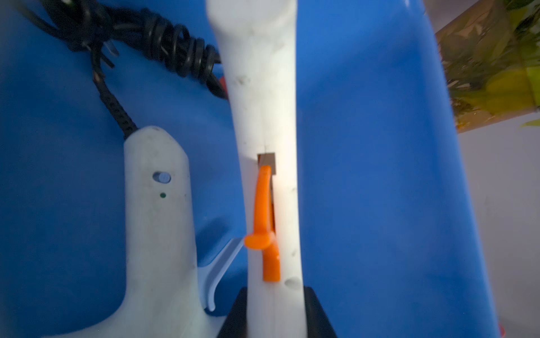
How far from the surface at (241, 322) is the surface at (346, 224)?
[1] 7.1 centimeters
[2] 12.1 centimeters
2
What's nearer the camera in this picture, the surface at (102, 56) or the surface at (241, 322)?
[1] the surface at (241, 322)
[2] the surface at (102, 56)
1
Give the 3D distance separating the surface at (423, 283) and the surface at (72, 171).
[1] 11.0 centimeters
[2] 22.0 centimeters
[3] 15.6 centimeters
2
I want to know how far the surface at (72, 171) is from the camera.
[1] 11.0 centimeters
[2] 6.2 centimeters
1
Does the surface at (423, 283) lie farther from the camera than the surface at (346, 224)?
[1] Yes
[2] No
2
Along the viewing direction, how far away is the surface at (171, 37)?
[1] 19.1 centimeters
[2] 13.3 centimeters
2
